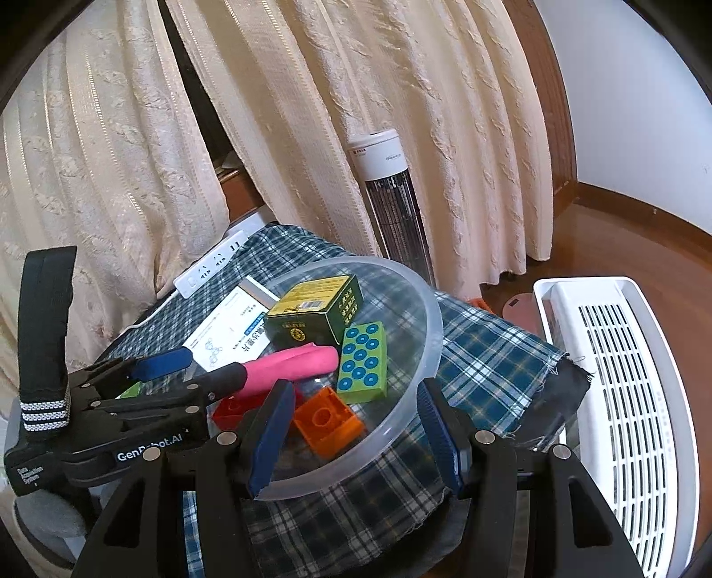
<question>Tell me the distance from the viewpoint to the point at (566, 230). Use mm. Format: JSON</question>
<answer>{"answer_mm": 1359}</answer>
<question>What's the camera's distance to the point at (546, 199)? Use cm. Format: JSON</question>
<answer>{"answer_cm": 95.9}</answer>
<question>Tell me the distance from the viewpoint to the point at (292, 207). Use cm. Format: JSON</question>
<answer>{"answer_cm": 60.7}</answer>
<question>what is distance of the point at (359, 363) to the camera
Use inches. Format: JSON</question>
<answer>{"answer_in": 7.2}</answer>
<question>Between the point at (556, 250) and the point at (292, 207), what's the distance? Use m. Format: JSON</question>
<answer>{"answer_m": 1.452}</answer>
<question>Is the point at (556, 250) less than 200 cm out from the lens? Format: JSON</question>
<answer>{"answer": true}</answer>
